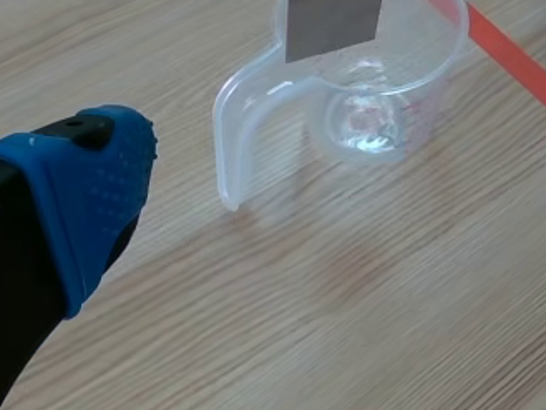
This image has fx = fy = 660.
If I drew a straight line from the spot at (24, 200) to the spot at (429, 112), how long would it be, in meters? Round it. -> 0.28 meters
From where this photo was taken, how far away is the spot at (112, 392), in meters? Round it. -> 0.32 meters
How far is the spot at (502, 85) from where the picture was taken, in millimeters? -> 371 millimeters
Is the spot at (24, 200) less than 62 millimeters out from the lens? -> no
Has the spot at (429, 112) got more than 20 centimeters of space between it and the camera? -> yes
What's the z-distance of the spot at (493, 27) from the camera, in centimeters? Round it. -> 39 centimeters
